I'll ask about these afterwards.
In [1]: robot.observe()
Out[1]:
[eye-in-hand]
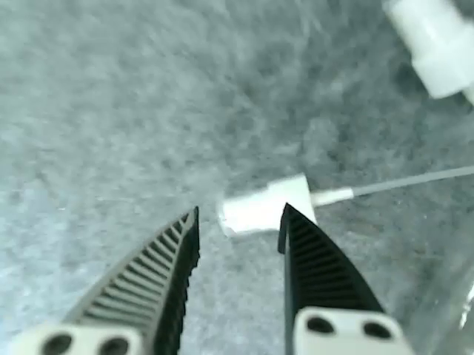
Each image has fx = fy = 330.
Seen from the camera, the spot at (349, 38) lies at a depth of five inches.
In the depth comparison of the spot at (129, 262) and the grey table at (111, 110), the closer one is the spot at (129, 262).
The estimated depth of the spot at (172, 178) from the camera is six inches.
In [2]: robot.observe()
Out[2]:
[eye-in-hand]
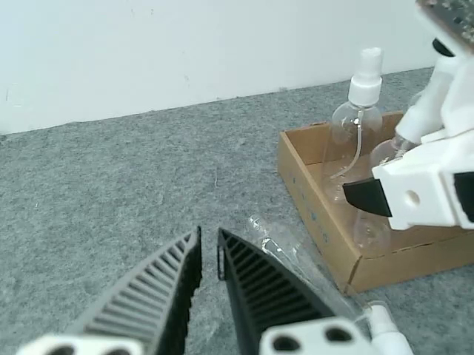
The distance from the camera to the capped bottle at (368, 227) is eleven inches.
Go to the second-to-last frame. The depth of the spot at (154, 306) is three inches.
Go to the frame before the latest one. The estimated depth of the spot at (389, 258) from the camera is six inches.
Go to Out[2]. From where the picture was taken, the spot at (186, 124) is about seventeen inches away.
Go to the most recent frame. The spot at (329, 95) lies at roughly eighteen inches from the camera.
